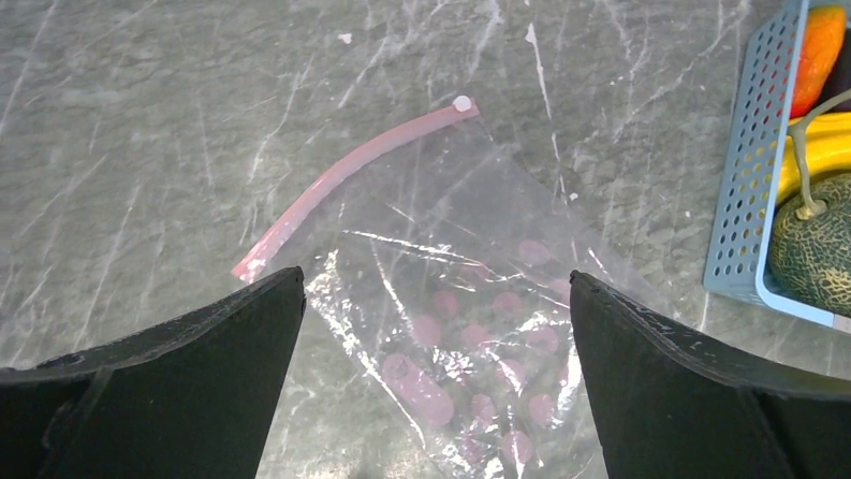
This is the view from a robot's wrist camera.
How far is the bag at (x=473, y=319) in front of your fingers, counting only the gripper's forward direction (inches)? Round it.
Roughly 4 inches ahead of the tips.
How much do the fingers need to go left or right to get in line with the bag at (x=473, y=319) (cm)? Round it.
About 2 centimeters to the right, I think.
